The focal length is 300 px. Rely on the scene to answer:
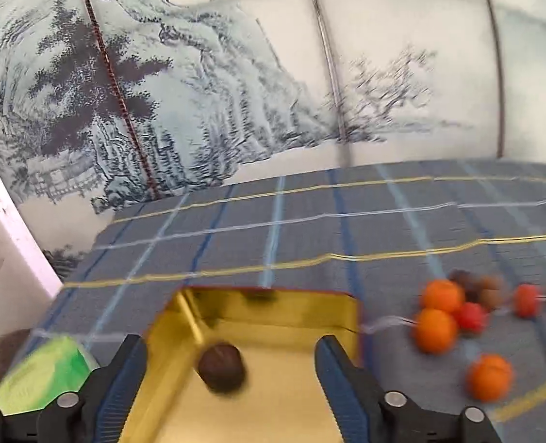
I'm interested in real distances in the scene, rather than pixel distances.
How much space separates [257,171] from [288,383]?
581 millimetres

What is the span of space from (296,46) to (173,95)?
301 millimetres

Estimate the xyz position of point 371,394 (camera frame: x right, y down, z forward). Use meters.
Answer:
(0.030, 0.048, 0.072)

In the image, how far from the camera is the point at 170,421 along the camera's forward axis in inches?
7.70

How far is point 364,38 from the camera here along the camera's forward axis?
586 millimetres

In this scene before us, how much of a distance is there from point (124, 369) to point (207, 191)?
565mm

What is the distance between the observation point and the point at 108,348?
0.275m

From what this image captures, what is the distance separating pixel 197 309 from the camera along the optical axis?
29.1cm

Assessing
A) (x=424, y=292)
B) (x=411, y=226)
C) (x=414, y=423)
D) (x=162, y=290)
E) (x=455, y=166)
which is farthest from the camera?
(x=455, y=166)

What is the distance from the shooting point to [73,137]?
625 millimetres

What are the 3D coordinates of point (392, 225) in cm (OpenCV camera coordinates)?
(16.9, 0.2, 39.9)

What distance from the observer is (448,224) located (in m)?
0.378

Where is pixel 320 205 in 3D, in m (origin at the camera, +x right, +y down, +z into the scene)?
(0.076, -0.026, 0.482)

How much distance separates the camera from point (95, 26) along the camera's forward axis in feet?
1.632

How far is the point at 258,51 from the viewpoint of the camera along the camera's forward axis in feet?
1.960

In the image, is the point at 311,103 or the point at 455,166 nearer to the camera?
the point at 455,166

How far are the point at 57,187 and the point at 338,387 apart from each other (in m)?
0.880

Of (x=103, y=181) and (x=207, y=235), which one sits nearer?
(x=207, y=235)

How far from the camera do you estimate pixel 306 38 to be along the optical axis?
591mm

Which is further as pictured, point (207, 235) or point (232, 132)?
point (232, 132)

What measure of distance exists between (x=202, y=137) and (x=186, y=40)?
241 millimetres

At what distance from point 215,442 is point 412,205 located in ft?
1.372

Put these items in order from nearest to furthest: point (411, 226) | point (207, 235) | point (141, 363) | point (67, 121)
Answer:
point (141, 363), point (411, 226), point (207, 235), point (67, 121)
